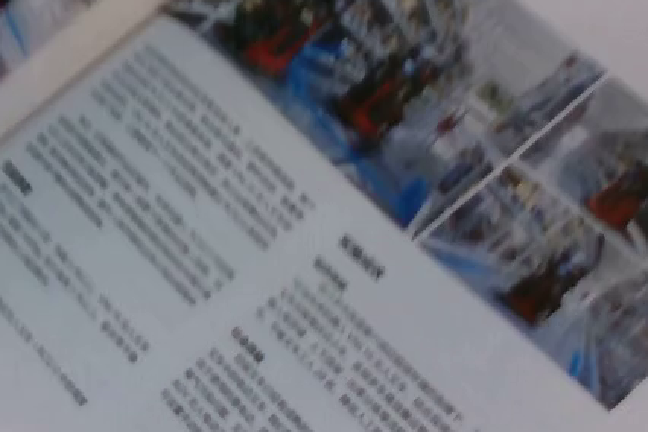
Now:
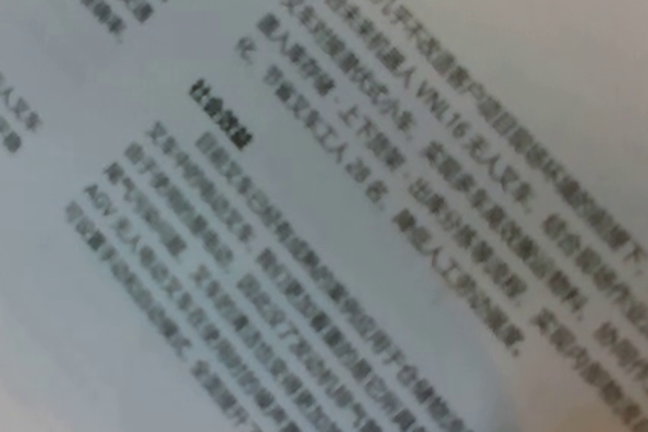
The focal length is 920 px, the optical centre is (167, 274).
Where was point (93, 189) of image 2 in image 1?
[177, 382]
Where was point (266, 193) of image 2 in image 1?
[272, 385]
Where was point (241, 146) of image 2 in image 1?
[258, 361]
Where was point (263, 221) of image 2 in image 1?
[271, 399]
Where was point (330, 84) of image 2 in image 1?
[304, 332]
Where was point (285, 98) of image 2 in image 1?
[281, 337]
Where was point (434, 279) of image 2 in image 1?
[361, 429]
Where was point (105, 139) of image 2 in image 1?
[186, 356]
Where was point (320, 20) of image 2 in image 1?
[298, 301]
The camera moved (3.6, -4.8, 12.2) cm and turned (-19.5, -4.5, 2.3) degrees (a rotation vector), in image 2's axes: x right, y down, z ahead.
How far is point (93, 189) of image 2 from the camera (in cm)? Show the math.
Same point in image 1: (177, 382)
Lens distortion: small
Corrected for the turn = (177, 382) rotated by (19.5, 4.5, -2.3) degrees = (249, 63)
Disparity in x = 249 − 93 = 156 px
Pixels from centre = 249 − 167 = 82 px
Depth = (focal length × move right − pixels from centre × move ahead) / disparity = (920 × 3.6 − 82 × 12.2) / 156 = (3312 − 1000.4) / 156 = 2311.6 / 156 = 14.8 cm
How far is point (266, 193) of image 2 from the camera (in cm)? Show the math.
Same point in image 1: (272, 385)
Lens distortion: small
Corrected for the turn = (272, 385) rotated by (19.5, 4.5, -2.3) degrees = (347, 61)
Disparity in y = 61 − 193 = -132 px
Pixels from centre = 61 − 274 = -213 px
Depth = (focal length × move down − pixels from centre × move ahead) / disparity = (920 × (-4.8) − (-213) × 12.2) / (-132) = (-4416 − (-2598.6)) / (-132) = -1817.4 / (-132) = 13.8 cm
